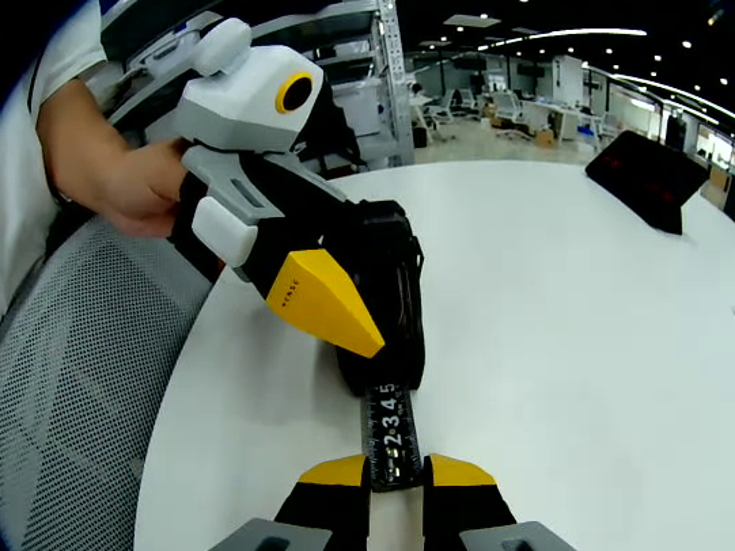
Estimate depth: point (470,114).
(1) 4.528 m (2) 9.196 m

(1) 4.528 m

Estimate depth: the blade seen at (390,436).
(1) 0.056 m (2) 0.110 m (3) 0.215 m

(2) 0.110 m

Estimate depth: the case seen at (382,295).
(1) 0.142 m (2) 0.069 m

(1) 0.142 m

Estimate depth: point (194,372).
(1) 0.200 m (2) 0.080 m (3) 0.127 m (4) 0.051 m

(1) 0.200 m

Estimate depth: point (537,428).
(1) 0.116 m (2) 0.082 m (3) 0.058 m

(1) 0.116 m

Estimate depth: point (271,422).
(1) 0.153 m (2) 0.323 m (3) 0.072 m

(1) 0.153 m

